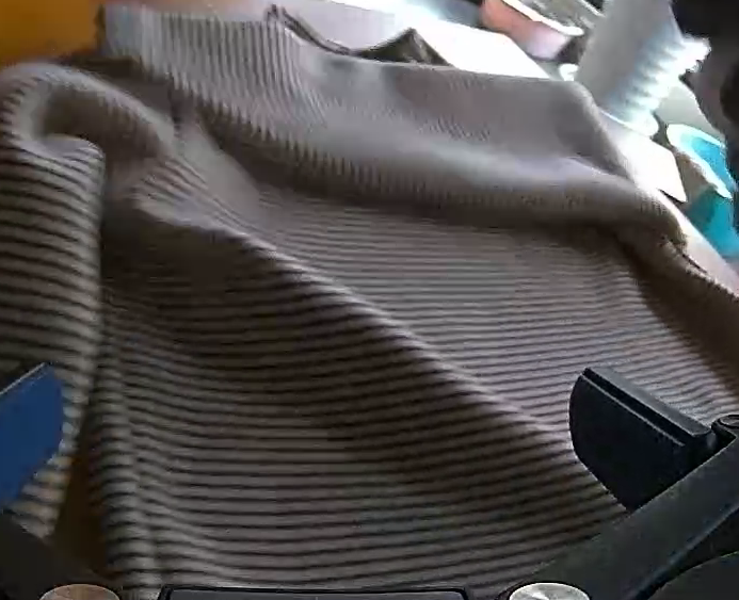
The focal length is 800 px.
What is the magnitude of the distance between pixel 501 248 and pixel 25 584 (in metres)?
0.254

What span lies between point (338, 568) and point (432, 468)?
4.3cm

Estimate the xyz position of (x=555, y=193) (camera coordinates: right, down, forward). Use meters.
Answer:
(0.077, -0.043, 0.323)

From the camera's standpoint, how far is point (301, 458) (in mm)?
210

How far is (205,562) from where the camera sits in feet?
0.574

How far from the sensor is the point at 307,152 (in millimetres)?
282

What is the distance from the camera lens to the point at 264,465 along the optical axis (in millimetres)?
204

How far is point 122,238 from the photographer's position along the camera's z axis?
221mm

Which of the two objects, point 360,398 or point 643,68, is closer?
point 360,398

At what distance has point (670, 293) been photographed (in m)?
0.325

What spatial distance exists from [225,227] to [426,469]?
91 mm

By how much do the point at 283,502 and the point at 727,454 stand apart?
5.11 inches

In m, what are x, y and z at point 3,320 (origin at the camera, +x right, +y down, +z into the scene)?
(-0.078, 0.006, 0.160)

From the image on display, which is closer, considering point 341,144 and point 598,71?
point 341,144

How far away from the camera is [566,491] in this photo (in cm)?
22.0

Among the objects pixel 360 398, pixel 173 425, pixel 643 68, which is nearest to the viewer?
pixel 173 425

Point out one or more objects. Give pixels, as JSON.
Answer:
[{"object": "sweater", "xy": [310, 244]}]

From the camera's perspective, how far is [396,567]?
19.6 centimetres
